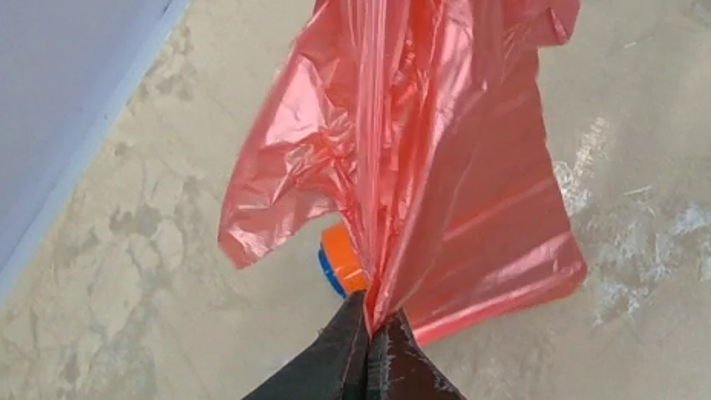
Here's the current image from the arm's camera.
<question>How far ahead, along the approach direction, is the bag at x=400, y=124 from the gripper fingers? [centimeters] Leave out the unit.</question>
<answer>2</answer>
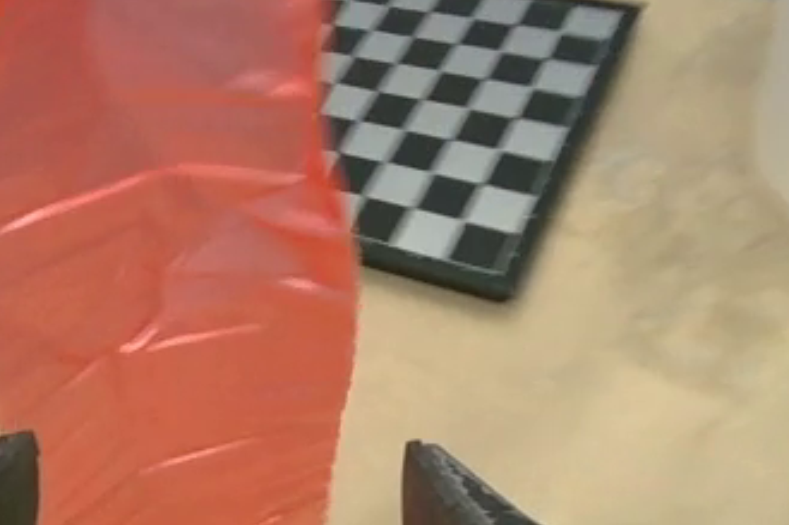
<question>How far ahead, along the approach direction, is the bag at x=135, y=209 from the gripper fingers? [centimeters] Leave out the unit.</question>
<answer>9</answer>
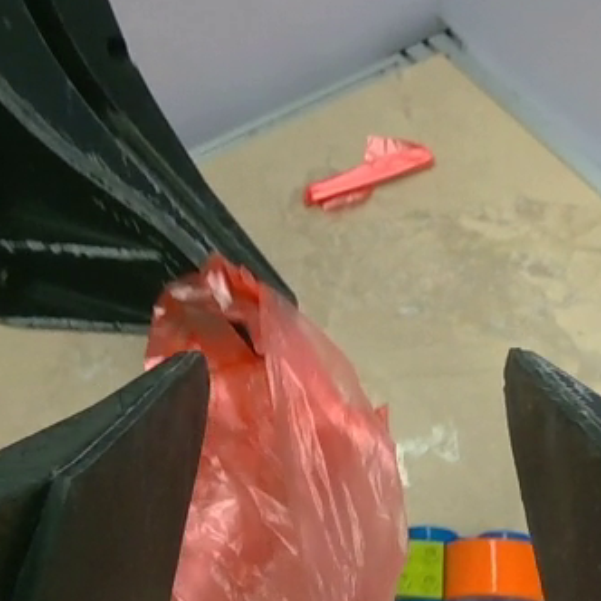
<question>How far ahead, along the approach direction, is the orange-and-blue toy at x=476, y=581 from the gripper fingers? [centimeters] Leave out the unit.</question>
<answer>4</answer>
